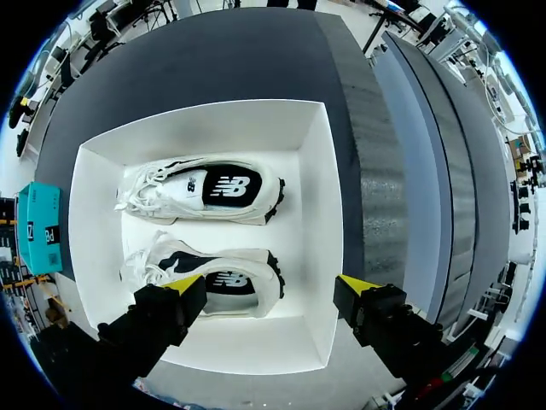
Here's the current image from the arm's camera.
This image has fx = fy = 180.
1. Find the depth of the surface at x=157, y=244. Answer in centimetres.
26.6cm or so.
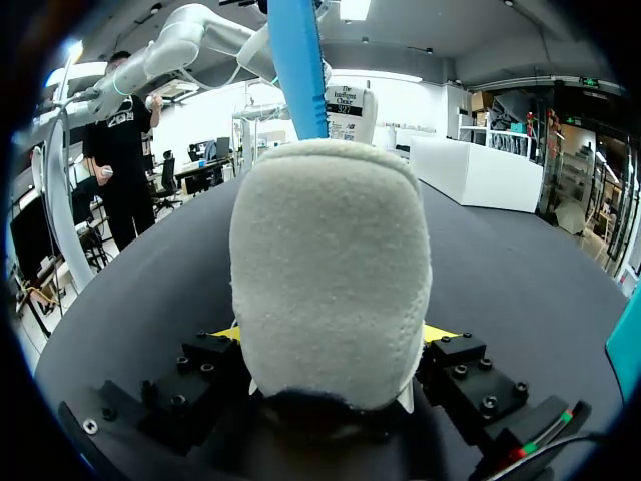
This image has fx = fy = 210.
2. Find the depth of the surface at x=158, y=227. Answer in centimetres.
32.1cm or so.
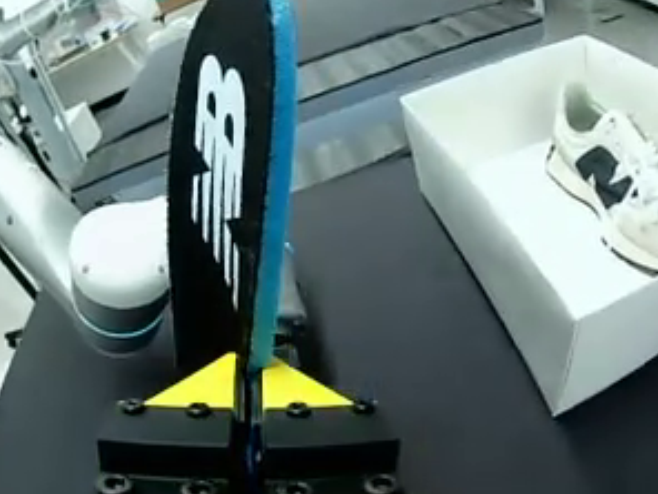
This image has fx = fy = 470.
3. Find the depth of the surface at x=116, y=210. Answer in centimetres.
38.6cm or so.
